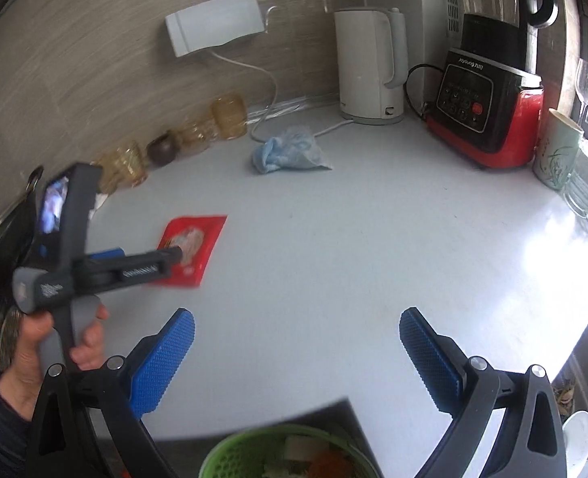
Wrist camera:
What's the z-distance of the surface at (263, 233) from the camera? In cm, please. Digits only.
30.4
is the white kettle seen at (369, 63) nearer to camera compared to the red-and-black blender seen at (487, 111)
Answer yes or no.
No.
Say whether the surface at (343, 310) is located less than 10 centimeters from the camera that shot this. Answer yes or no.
No.
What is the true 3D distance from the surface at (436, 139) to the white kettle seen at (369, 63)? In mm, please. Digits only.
192
